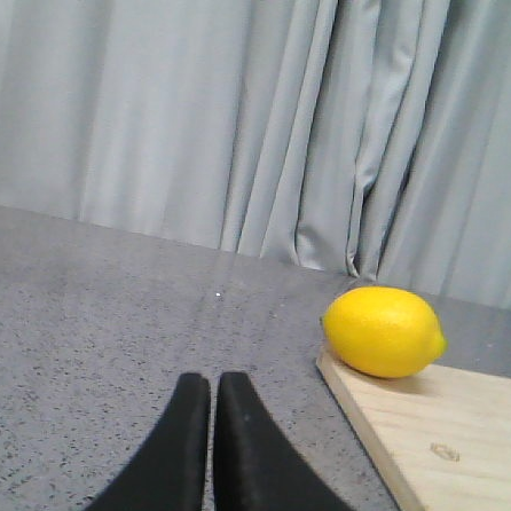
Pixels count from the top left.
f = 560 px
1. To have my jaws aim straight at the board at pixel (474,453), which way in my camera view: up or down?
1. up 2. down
2. down
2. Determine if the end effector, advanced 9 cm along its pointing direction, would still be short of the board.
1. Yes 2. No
1. Yes
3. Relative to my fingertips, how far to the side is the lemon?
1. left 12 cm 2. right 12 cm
2. right 12 cm
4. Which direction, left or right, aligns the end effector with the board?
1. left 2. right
2. right
